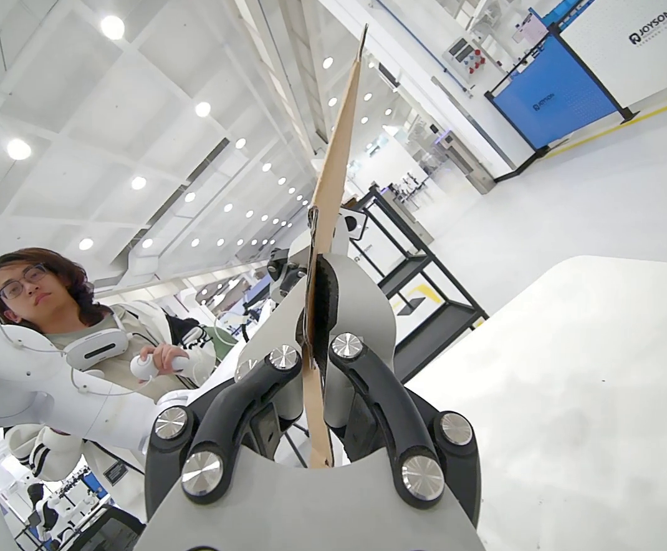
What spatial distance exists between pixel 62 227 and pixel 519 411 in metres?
4.659

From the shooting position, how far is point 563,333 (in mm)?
416

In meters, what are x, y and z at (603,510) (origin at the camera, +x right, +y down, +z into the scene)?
(0.226, 0.196, 0.231)

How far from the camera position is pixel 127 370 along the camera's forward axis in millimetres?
697

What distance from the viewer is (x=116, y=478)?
586mm

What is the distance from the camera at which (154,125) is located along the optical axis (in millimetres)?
3360

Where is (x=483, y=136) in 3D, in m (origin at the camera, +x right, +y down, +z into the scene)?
(1.821, -1.708, 3.603)

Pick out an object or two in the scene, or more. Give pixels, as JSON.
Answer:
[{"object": "carton", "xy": [330, 197]}]

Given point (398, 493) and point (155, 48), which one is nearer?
point (398, 493)

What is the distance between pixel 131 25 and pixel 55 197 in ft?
6.401

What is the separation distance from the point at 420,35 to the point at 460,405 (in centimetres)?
378.1

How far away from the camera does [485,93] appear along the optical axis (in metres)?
3.487

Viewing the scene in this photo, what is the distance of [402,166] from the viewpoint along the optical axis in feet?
16.460

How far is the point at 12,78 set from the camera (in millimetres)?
1983

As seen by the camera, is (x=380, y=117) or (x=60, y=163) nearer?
(x=60, y=163)

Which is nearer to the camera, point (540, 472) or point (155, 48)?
point (540, 472)

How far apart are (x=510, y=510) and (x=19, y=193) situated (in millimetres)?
4188

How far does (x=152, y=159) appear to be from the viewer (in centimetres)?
367.9
